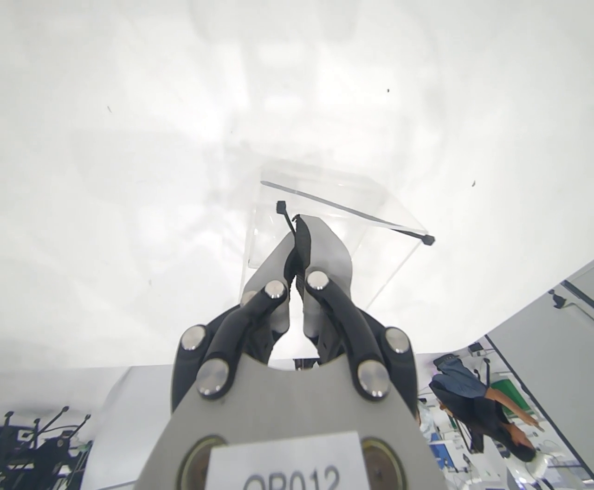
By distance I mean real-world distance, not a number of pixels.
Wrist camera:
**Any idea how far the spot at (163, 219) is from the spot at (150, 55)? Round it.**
About 9 centimetres, straight-line.

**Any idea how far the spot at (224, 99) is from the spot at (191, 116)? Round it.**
About 2 centimetres, straight-line.

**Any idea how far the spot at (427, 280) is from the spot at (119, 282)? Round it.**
About 28 centimetres, straight-line.

